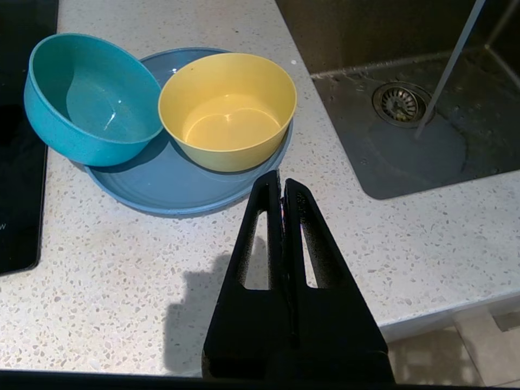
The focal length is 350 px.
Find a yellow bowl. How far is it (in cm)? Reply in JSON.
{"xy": [227, 99], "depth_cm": 34.8}
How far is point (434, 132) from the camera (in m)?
0.567
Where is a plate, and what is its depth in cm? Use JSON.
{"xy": [160, 183], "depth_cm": 31.5}
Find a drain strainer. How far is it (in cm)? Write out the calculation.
Location: (401, 98)
Edge pixels: (373, 94), (424, 111)
Apparent size = √((424 − 373)² + (111 − 94)²) = 54 px
Real size ≈ 8.9 cm
Distance = focal length × real size / apparent size = 350 × 8.9 / 54 = 57.7 cm
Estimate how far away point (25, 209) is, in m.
0.312
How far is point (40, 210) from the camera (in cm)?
31.3
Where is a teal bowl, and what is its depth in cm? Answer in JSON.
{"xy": [92, 90], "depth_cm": 32.1}
